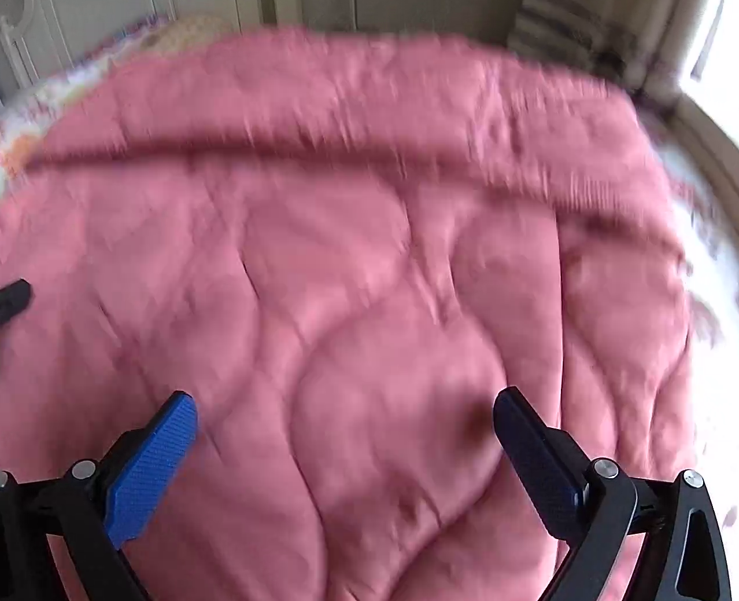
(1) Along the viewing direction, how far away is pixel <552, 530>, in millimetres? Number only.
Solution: 67
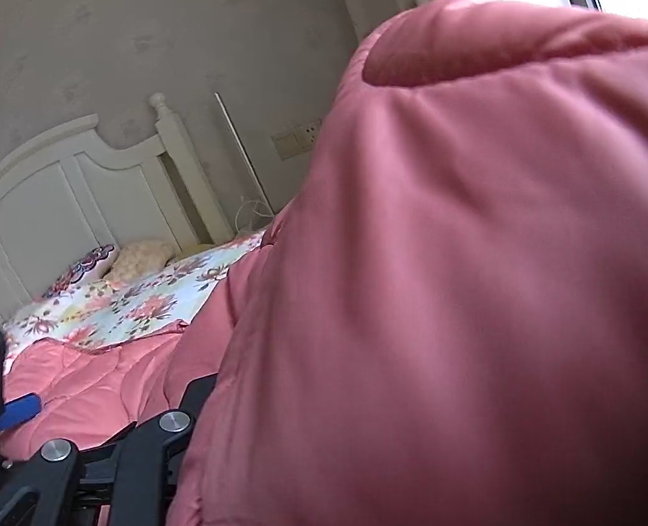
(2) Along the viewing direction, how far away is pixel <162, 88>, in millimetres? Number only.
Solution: 1140
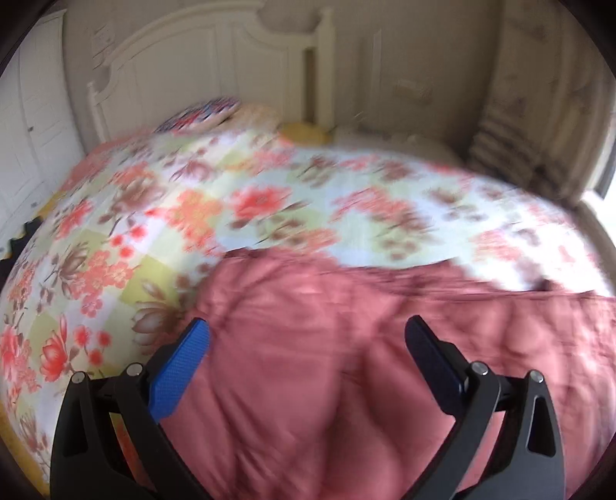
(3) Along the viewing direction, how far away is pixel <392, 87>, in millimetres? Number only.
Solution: 756
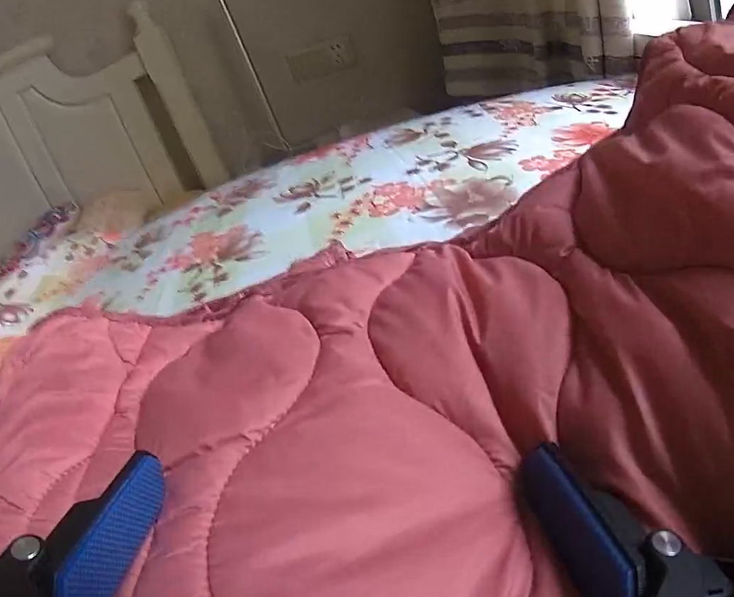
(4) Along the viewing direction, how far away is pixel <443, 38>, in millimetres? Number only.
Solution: 828
